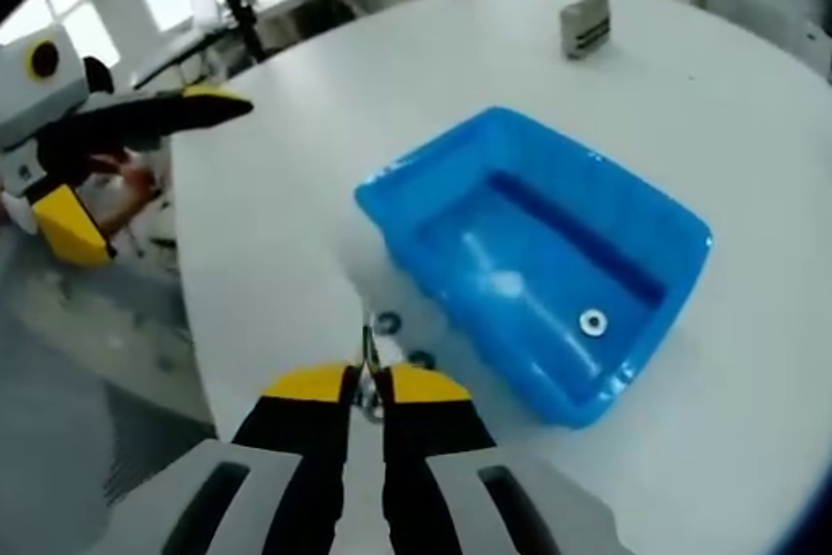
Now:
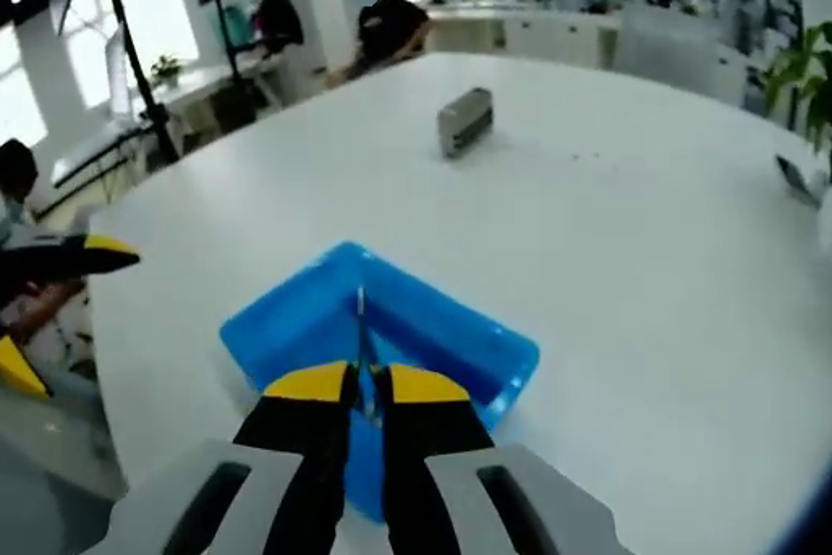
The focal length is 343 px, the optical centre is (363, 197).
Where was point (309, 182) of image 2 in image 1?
[424, 70]
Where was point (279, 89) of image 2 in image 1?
[365, 5]
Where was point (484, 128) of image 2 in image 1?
[602, 36]
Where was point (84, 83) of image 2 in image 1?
[155, 10]
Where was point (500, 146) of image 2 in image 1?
[620, 56]
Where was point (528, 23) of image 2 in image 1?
out of view
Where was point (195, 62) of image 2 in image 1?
out of view
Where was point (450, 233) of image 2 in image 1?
[585, 126]
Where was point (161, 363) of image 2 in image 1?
[257, 249]
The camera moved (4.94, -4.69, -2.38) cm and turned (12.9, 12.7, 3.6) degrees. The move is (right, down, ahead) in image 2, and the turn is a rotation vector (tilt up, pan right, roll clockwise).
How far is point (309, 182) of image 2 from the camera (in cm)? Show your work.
In image 1: (424, 70)
Lens distortion: too large to triangulate
Estimated depth: about 47.5 cm
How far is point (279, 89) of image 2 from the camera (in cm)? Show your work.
In image 1: (365, 5)
Lens distortion: too large to triangulate
Estimated depth: about 223.3 cm
